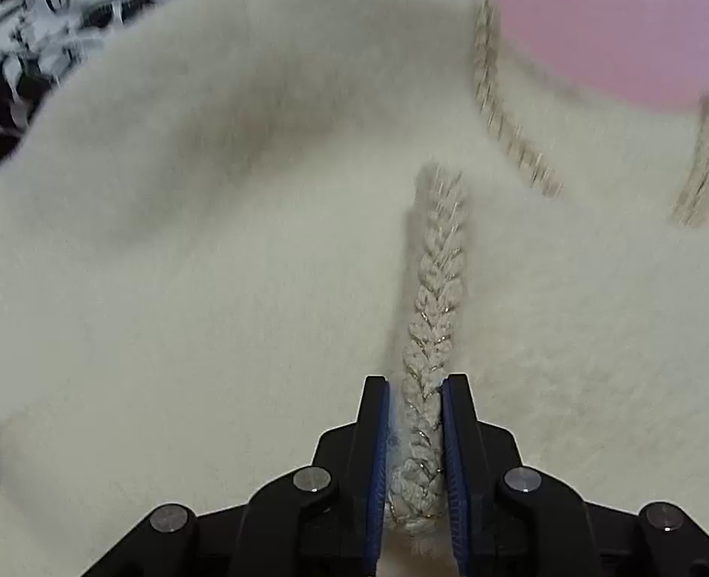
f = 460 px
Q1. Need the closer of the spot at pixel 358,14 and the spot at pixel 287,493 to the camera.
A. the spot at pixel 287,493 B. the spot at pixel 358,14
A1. A

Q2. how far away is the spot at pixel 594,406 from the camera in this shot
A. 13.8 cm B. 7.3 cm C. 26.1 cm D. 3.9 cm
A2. A

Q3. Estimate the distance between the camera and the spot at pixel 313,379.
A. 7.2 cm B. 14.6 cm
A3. B

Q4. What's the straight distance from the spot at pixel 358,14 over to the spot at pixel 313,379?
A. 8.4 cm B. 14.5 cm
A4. B

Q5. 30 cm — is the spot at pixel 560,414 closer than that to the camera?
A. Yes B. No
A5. A

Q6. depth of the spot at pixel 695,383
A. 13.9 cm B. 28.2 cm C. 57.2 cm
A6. A

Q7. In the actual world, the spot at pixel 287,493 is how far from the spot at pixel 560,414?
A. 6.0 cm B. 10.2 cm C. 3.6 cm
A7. B

